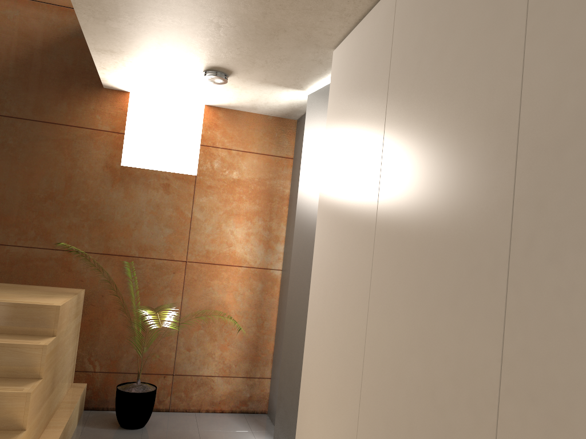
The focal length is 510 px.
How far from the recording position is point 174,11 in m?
2.57

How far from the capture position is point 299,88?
11.7 ft

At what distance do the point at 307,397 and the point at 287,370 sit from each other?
0.81 metres

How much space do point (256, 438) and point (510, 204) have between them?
120 inches

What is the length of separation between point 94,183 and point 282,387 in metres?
2.14

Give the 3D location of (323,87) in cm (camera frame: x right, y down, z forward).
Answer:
(20, -89, 339)

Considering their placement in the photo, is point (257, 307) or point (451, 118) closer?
point (451, 118)

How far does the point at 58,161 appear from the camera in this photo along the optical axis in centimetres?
394

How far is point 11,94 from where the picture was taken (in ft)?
12.7

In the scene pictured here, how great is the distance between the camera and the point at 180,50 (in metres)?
3.09

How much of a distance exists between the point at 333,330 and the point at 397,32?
4.29 ft

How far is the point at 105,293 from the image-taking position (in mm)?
3985

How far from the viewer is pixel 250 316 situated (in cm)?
427

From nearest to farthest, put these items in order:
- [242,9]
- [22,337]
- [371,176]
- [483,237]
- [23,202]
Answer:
[483,237] → [371,176] → [242,9] → [22,337] → [23,202]

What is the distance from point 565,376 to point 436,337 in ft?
1.60

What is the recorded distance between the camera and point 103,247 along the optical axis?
157 inches

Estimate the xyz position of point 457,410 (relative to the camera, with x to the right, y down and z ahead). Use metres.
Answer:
(0.44, 0.51, 1.34)

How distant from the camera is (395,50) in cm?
201

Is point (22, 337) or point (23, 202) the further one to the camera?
point (23, 202)

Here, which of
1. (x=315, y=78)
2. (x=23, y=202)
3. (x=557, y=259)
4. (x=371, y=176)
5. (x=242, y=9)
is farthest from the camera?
(x=23, y=202)

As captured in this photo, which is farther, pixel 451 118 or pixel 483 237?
pixel 451 118

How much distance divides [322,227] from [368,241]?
632mm

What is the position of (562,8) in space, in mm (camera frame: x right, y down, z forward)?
(603, -472, 1136)
